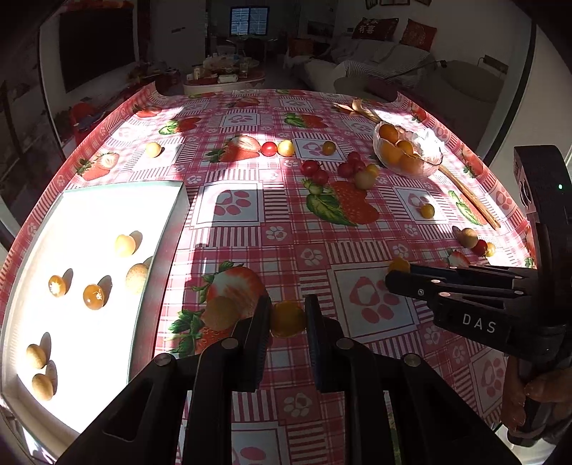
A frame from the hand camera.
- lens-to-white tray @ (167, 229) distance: 0.164 meters
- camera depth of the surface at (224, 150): 0.294 meters
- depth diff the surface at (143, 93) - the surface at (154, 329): 0.244 meters
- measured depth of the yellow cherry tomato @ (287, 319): 0.112 meters
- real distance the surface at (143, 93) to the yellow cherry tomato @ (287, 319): 0.633 meters
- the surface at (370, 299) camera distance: 0.174 meters
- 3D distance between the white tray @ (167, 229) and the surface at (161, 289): 0.050 meters
